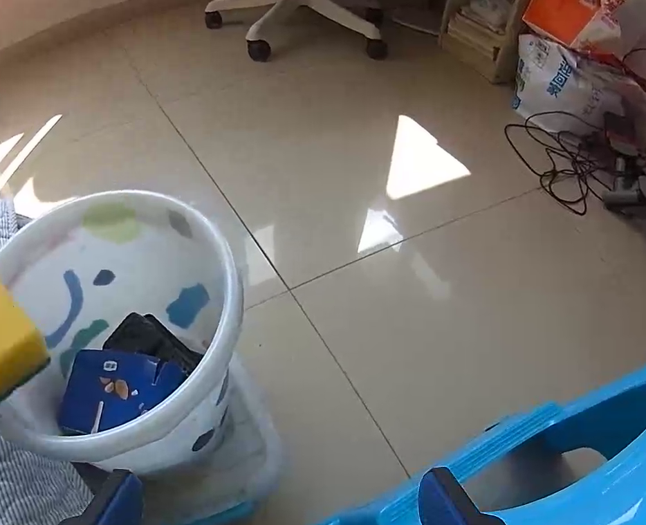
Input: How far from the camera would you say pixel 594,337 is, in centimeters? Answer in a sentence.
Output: Seen from the camera, pixel 594,337 lies at a depth of 62.3 centimeters.
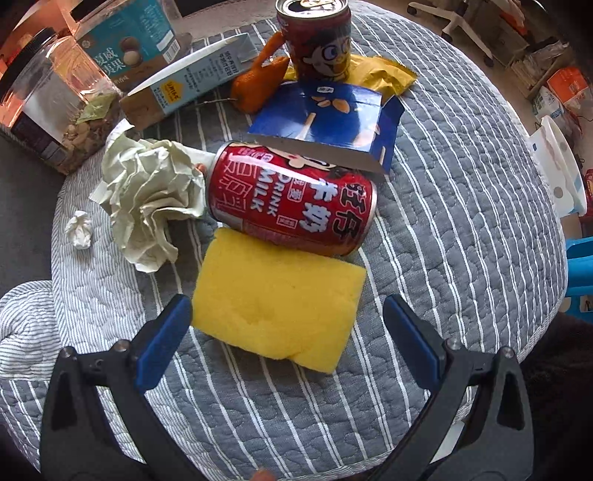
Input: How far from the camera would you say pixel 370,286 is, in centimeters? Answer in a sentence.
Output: Seen from the camera, pixel 370,286 lies at a depth of 14.0 centimeters.
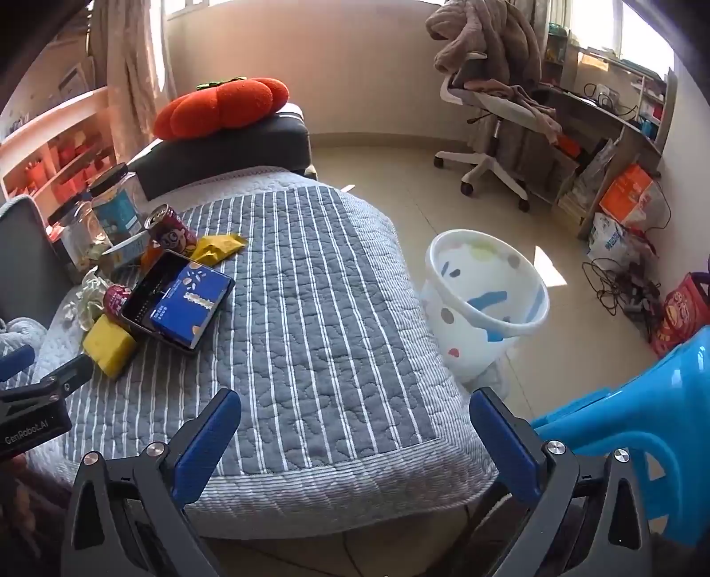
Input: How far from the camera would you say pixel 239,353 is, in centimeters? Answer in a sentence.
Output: Seen from the camera, pixel 239,353 lies at a depth of 28.0 centimeters.
